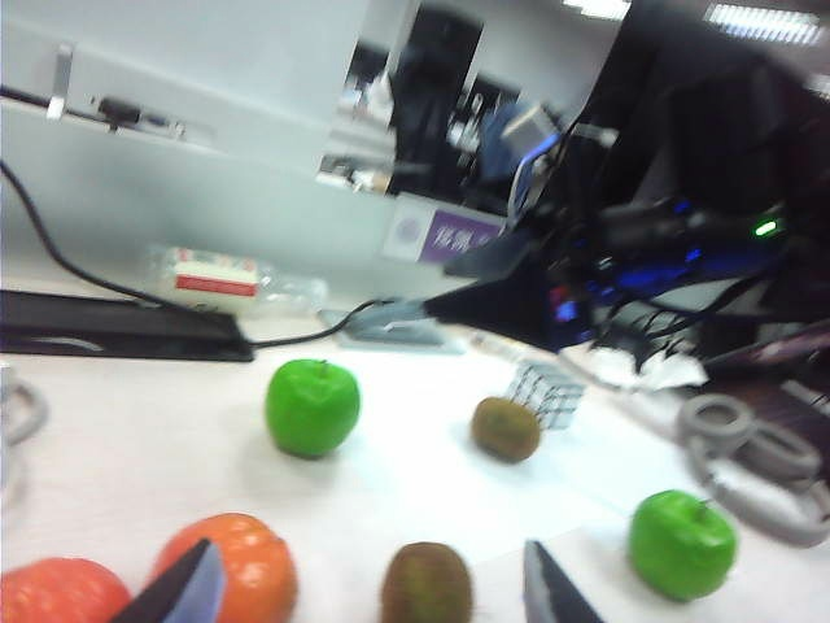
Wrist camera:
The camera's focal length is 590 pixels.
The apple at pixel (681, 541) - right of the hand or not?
yes
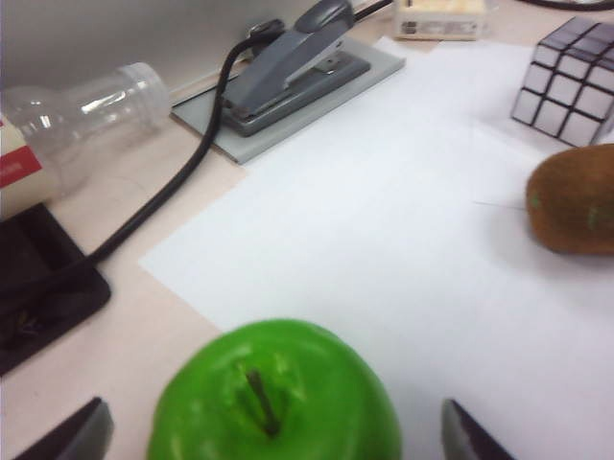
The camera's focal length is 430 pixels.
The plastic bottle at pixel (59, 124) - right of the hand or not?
no
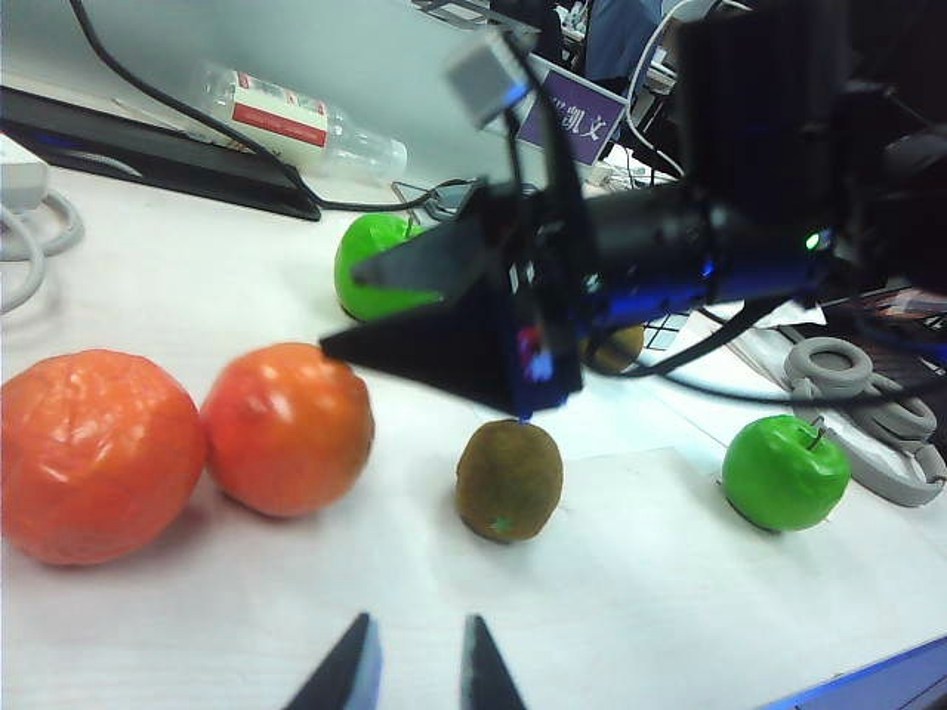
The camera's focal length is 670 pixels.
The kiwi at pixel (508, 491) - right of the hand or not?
yes
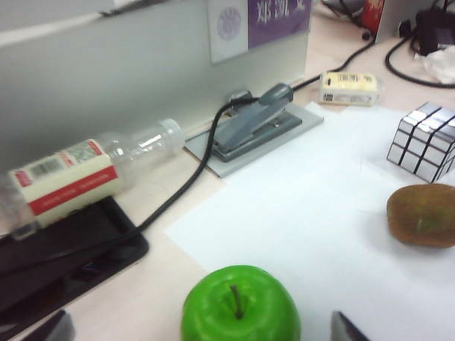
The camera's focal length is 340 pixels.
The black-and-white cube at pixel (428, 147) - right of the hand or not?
yes
